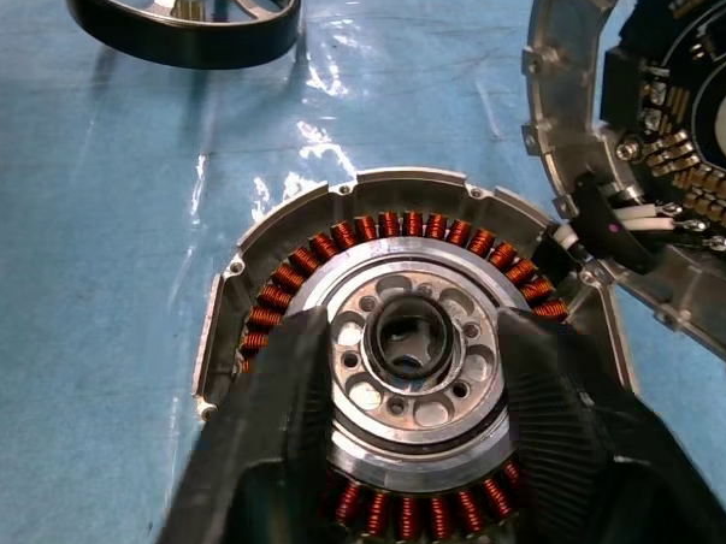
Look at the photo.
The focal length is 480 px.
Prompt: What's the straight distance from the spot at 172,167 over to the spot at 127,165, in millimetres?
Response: Estimated: 17 mm.

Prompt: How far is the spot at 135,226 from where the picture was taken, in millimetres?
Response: It's about 157 mm away.

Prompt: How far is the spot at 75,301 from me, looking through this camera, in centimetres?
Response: That's 14.4 cm.

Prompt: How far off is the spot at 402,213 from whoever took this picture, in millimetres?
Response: Estimated at 124 mm.

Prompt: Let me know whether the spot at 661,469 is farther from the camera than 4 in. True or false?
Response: False.

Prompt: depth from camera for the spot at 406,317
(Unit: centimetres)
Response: The camera is 11.2 cm from the spot at 406,317.

